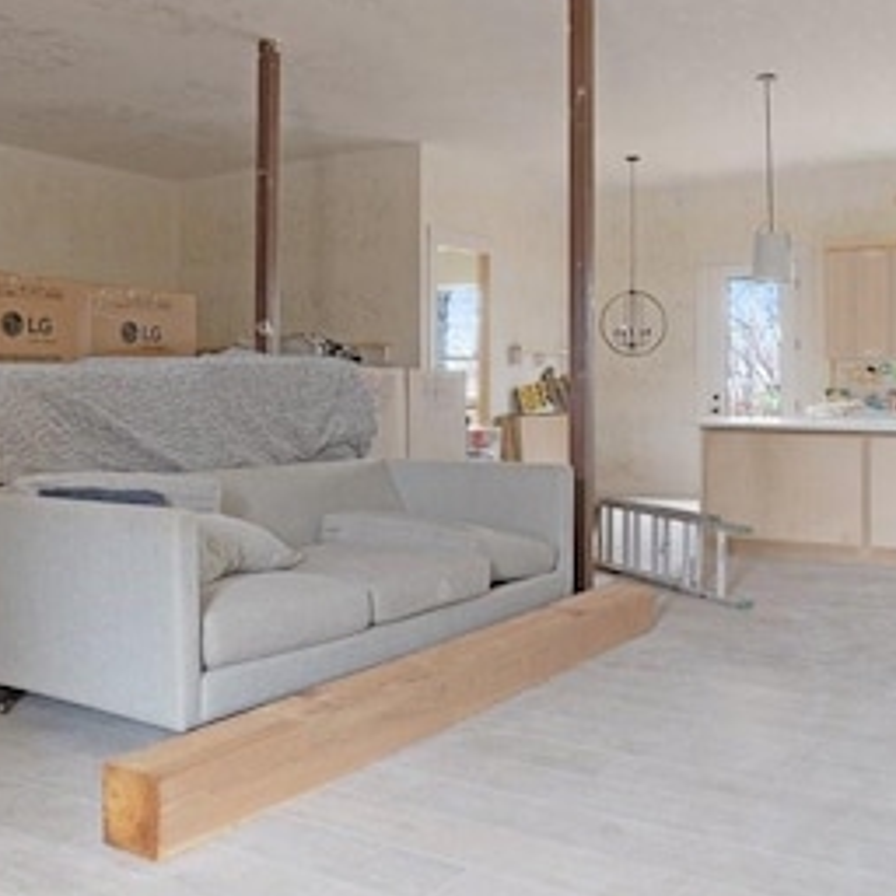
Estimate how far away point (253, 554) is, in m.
3.250
